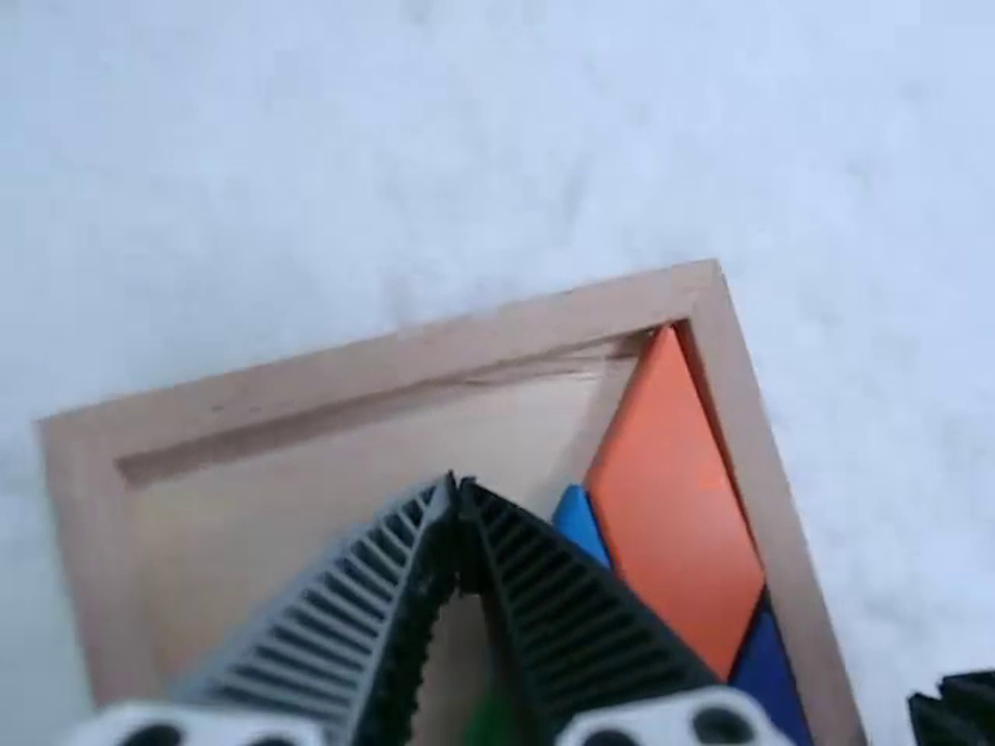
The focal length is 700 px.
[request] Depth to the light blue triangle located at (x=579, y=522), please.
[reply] around 121 millimeters
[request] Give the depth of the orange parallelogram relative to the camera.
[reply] around 123 millimeters
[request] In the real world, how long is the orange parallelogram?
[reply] around 51 millimeters
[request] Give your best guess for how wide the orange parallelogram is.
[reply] around 26 millimeters
